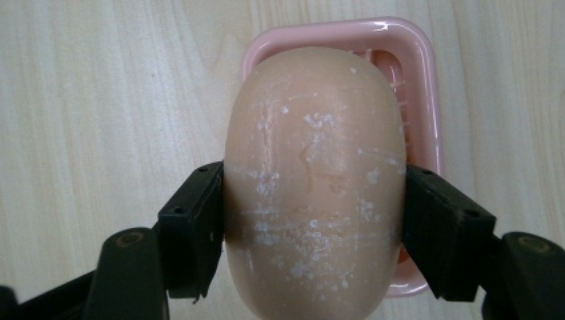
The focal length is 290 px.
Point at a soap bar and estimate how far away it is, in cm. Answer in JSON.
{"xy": [313, 174], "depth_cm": 7.0}
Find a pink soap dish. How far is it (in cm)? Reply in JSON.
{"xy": [417, 54], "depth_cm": 12.4}
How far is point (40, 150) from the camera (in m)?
0.16
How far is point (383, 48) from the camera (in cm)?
12.8
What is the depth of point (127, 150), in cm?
16.2
